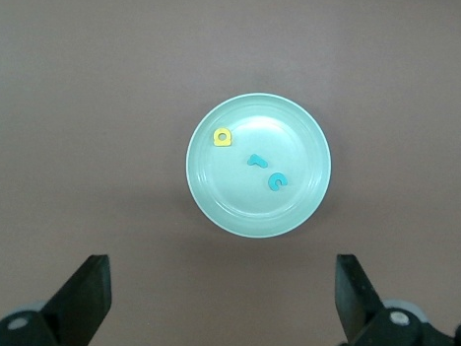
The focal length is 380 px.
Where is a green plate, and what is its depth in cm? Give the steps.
Position in the image: (259, 185)
Edge pixels: (186, 165), (330, 165)
Size in pixels = 330 - 186 = 144 px
True size: about 19.7 cm
Depth = focal length * true size / size in pixels = 380 * 19.7 / 144 = 52.0 cm
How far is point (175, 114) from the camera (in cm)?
55.1
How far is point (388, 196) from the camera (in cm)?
54.4
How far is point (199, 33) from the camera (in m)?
0.553
